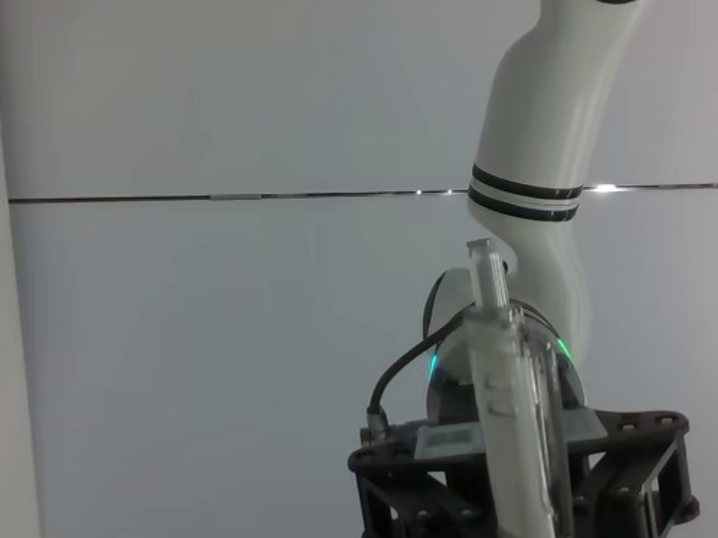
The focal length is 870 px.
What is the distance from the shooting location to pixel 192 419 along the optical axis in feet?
2.688

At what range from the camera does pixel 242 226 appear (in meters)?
0.789

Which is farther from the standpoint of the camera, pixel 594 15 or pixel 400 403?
pixel 400 403

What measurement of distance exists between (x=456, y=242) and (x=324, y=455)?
0.244 metres

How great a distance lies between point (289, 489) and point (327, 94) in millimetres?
380

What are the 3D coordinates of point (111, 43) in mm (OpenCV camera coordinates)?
(-206, -187, 737)

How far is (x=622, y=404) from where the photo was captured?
0.876m

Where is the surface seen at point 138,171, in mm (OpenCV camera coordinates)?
(-192, -85, 765)

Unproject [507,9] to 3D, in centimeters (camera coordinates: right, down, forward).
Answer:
(13.0, -22.8, 77.6)

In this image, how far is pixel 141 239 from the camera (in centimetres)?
77.9

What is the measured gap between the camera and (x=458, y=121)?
0.794 meters

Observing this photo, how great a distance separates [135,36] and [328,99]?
0.169m

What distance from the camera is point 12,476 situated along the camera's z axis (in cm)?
71.7

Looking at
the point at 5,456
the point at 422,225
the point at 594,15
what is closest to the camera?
the point at 594,15

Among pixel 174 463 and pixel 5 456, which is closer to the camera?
pixel 5 456

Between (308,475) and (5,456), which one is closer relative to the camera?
(5,456)

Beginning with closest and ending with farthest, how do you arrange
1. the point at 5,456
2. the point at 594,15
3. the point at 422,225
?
the point at 594,15
the point at 5,456
the point at 422,225

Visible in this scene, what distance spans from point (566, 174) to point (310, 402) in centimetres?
45.9

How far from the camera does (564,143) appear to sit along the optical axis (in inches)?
16.87

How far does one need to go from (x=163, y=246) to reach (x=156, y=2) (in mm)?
207

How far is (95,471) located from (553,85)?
59.2 centimetres

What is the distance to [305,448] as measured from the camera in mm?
841

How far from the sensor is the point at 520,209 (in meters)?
0.441
